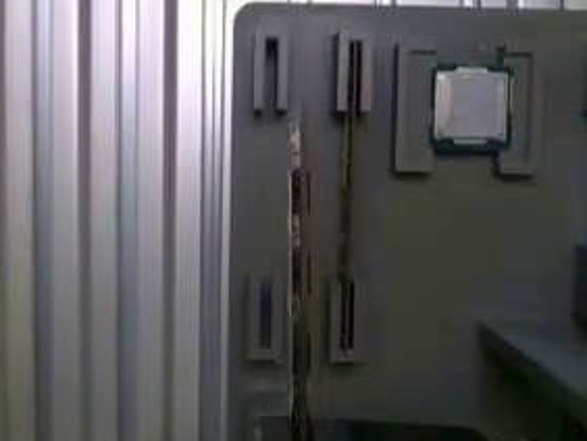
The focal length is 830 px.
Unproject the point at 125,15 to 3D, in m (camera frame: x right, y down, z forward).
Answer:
(-0.077, -0.094, 0.372)

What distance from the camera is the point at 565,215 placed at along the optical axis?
0.383 metres

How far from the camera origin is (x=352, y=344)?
0.363 metres

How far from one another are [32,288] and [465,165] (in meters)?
0.208

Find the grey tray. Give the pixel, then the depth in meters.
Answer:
[446, 263], 0.381 meters

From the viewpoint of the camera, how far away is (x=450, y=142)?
368 mm

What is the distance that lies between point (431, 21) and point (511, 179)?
80 millimetres

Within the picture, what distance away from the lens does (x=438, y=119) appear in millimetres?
365

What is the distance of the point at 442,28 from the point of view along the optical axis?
37.2cm

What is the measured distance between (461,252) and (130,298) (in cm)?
15.5

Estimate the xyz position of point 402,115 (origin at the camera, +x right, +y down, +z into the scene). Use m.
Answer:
(0.047, -0.046, 0.365)

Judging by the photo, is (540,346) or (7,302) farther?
(7,302)

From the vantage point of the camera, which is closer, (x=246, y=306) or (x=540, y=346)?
(x=540, y=346)

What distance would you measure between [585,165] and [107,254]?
22.3 cm

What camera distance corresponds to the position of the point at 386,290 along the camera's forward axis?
380mm

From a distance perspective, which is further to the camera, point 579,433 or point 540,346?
point 579,433

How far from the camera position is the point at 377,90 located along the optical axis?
0.371 meters

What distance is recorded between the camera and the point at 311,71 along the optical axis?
36.8 cm
